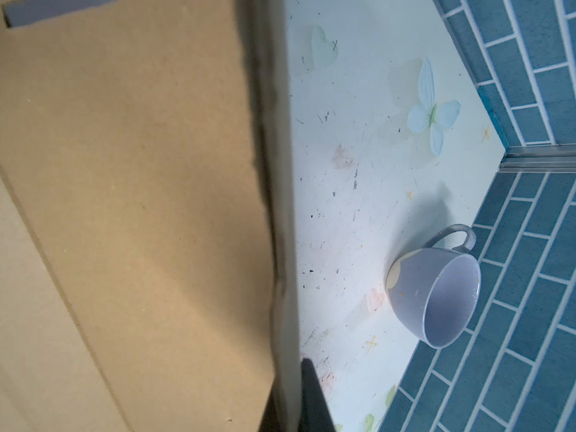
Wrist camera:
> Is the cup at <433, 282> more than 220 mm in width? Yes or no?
No.
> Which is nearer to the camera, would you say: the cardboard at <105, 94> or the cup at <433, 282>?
The cardboard.
